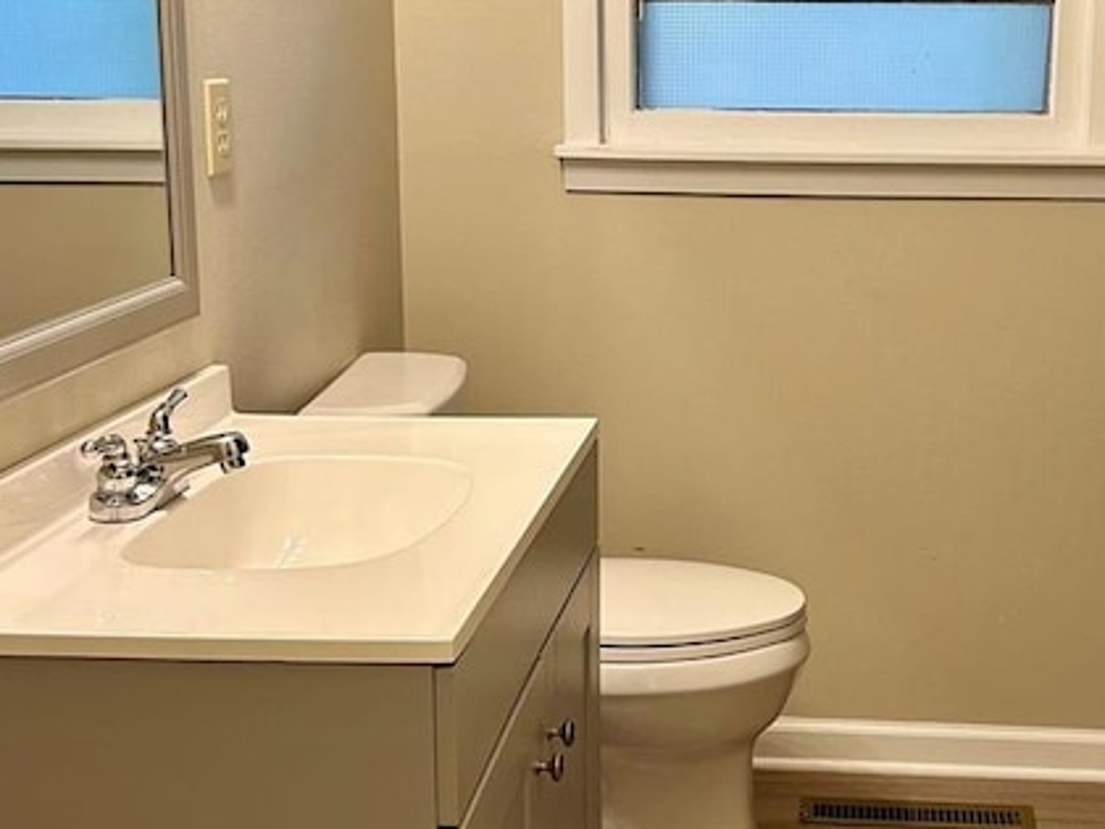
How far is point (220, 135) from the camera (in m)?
1.99
